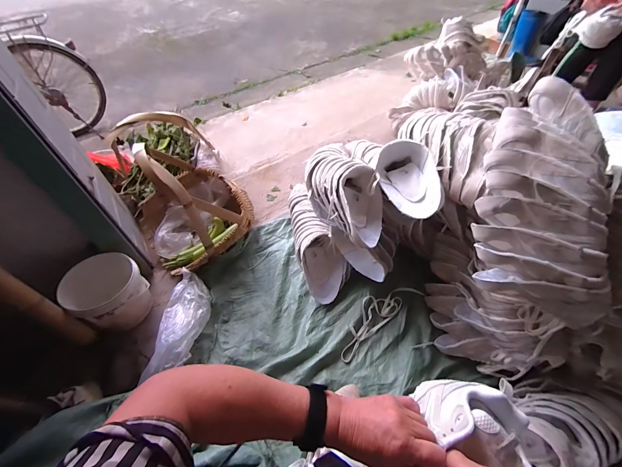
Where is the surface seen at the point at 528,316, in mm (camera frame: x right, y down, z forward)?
(491, 185, 634)

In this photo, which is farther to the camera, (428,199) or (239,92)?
(239,92)

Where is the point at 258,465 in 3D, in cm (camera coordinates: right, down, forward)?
(-10.9, 47.8, 58.1)

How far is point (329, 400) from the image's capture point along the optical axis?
1.120 feet

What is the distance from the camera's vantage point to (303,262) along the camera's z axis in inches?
36.71

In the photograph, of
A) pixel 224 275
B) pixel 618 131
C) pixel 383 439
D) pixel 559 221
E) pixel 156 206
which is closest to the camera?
pixel 383 439

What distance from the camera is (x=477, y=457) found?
32.6 cm

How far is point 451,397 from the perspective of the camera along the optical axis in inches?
14.58

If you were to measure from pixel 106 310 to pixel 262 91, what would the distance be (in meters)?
2.094

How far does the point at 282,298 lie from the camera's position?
95.9cm

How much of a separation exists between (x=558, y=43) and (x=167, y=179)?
212.7cm

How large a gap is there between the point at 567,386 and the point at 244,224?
3.268 ft

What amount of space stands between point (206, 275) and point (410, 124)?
2.804 feet

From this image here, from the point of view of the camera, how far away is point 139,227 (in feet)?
3.702

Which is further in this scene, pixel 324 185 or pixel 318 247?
pixel 318 247

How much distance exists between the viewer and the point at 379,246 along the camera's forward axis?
889mm

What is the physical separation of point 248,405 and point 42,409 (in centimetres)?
87.1

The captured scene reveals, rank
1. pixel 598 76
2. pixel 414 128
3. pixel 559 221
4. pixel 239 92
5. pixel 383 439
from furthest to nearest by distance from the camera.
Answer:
pixel 239 92 → pixel 598 76 → pixel 414 128 → pixel 559 221 → pixel 383 439

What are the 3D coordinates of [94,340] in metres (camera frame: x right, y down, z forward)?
(-0.643, 0.316, 0.836)

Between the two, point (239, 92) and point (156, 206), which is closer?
point (156, 206)

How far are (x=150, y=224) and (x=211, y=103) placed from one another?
5.071 ft

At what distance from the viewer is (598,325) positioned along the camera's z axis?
1.993ft

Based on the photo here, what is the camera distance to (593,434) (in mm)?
600
